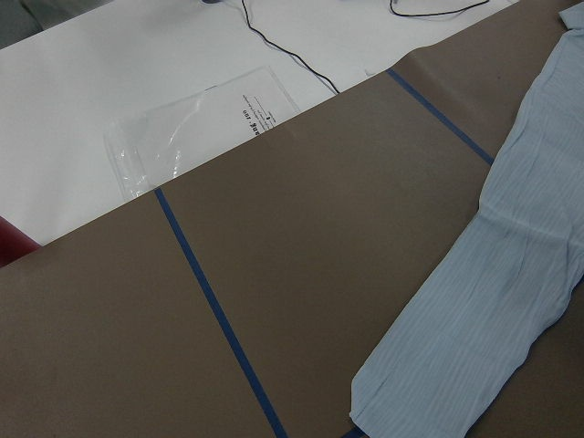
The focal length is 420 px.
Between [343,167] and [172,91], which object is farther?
[172,91]

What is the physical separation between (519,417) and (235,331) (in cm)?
30.3

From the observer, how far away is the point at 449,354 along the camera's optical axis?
1.468ft

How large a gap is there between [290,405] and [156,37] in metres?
0.84

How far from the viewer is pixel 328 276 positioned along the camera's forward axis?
508 mm

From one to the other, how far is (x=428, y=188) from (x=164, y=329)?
0.37m

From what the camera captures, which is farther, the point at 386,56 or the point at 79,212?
the point at 386,56

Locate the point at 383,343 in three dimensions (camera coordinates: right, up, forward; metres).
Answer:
(0.099, -0.132, 0.460)

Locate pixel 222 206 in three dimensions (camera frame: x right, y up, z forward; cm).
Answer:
(-9.5, 2.0, 57.6)

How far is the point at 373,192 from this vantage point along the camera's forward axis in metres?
0.56

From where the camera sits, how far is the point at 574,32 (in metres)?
0.67

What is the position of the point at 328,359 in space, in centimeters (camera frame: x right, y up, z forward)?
(3.9, -14.9, 46.1)

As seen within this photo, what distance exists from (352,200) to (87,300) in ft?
1.18

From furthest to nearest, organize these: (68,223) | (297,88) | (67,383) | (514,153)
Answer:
(297,88)
(68,223)
(514,153)
(67,383)

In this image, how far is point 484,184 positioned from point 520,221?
6.4cm

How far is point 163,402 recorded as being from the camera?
45.6 cm

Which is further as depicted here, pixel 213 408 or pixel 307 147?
pixel 307 147

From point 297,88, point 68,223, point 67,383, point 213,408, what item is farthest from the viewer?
point 297,88

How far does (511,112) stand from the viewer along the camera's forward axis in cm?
60.3

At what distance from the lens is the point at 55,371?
1.592 feet

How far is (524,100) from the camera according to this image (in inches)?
23.91

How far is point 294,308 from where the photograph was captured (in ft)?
1.62

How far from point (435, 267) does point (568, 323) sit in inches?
5.73
